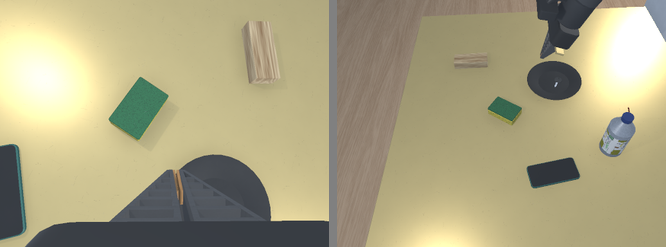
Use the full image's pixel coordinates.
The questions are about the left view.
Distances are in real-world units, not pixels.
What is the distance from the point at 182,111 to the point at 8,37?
1.169ft

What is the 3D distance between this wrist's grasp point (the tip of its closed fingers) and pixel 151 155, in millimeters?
227

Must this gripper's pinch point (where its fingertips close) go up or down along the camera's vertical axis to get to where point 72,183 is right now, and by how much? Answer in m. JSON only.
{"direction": "down", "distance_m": 0.063}

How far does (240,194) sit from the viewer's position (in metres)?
0.383

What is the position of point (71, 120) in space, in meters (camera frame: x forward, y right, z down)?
(0.373, -0.168, -0.005)

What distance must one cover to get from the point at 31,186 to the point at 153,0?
430 millimetres

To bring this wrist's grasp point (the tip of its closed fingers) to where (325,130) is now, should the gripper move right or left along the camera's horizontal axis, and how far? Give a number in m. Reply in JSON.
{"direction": "right", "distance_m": 0.333}

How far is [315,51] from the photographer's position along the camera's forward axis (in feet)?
1.563

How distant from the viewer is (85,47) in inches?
15.91

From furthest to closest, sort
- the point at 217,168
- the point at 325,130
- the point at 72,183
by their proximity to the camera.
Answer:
the point at 325,130 > the point at 217,168 > the point at 72,183

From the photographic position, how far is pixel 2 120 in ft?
1.174

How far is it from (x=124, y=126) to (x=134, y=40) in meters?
0.187

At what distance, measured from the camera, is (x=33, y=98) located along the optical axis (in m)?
0.372

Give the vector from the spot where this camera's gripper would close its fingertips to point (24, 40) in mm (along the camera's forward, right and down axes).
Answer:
(234, -273, -195)

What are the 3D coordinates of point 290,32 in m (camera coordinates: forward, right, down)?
(0.478, 0.291, -0.210)

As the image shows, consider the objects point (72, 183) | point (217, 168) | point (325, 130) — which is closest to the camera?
point (72, 183)

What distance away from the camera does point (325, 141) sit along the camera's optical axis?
17.07 inches

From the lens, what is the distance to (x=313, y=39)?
48.3 centimetres

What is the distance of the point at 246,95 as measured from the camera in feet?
1.410

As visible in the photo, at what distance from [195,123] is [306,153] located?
23.8 cm

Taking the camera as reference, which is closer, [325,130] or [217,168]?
[217,168]

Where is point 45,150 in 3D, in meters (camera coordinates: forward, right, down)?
(0.357, -0.206, 0.047)

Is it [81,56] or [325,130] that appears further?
[325,130]

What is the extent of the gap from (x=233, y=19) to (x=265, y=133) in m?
0.264

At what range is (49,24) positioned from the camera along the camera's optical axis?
1.324ft

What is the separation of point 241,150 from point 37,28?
1.508ft

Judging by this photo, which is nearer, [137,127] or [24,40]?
[137,127]
